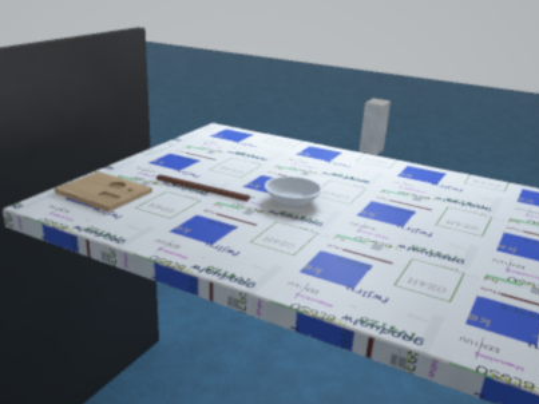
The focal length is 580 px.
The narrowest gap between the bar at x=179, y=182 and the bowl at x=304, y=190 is 1 inch.
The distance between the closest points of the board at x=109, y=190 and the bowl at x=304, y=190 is 7 inches.
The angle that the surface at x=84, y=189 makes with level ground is 0 degrees.
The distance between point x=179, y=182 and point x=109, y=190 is 4 inches.
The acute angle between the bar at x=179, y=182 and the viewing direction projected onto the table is 65 degrees.
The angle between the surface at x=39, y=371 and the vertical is 0 degrees.
